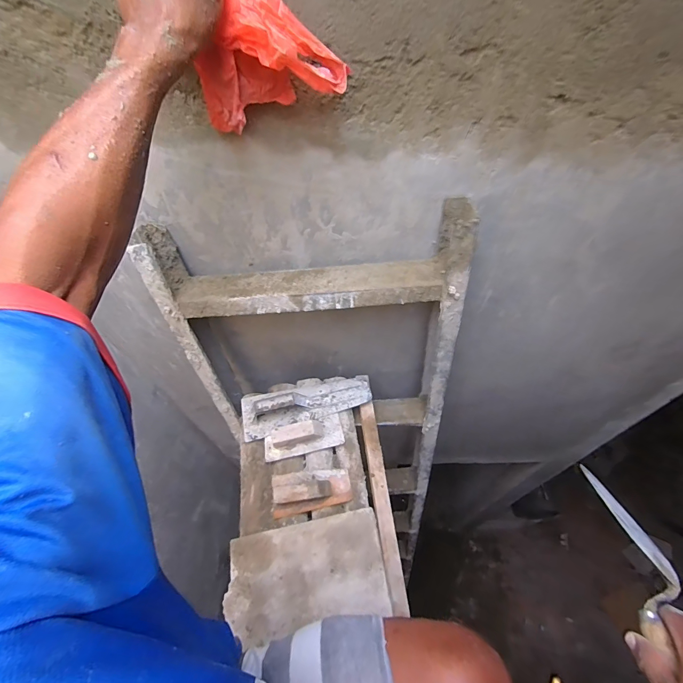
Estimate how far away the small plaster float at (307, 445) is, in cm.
74.9
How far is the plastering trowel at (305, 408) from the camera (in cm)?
77.8
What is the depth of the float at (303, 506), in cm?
69.8
